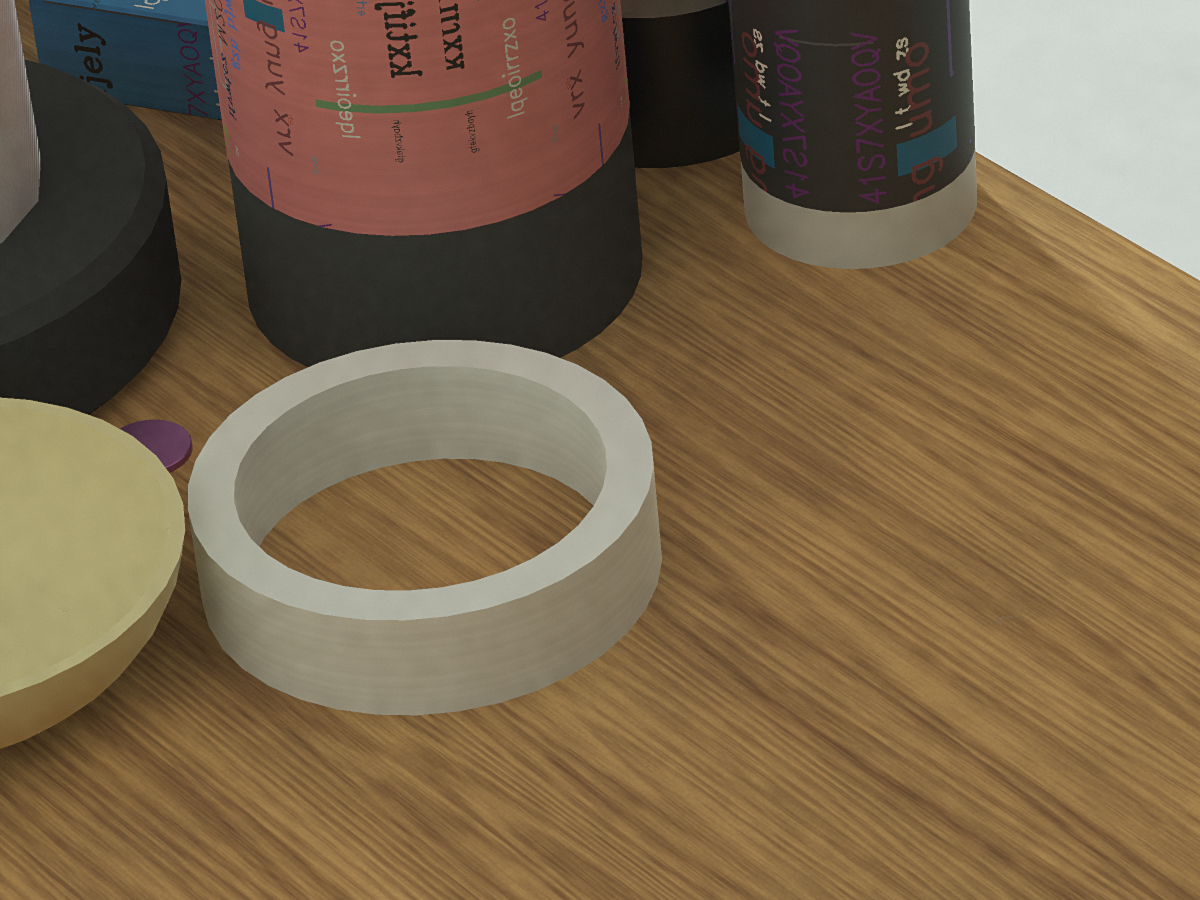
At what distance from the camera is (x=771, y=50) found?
1146mm

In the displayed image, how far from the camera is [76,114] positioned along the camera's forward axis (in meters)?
1.182

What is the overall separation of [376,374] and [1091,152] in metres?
1.445

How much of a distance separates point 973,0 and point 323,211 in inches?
60.81

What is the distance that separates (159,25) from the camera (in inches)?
48.43

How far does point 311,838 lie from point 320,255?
156 millimetres

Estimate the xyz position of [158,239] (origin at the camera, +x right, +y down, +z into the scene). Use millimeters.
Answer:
(-95, -46, 1155)

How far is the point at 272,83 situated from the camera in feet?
3.653

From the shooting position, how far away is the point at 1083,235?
1.175m

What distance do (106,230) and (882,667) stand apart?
0.668 ft

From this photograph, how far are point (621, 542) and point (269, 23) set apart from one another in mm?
136

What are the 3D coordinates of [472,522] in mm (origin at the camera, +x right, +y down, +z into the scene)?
(-26, 15, 1108)

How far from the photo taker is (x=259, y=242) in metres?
1.149

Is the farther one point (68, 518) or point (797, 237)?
point (797, 237)

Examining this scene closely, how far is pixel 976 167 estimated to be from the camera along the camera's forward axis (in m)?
1.200

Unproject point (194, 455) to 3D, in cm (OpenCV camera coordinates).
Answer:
(-8.6, 0.1, 113.5)

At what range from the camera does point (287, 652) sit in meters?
1.059

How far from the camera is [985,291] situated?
3.808 ft

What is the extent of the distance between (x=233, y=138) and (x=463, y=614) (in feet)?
0.481
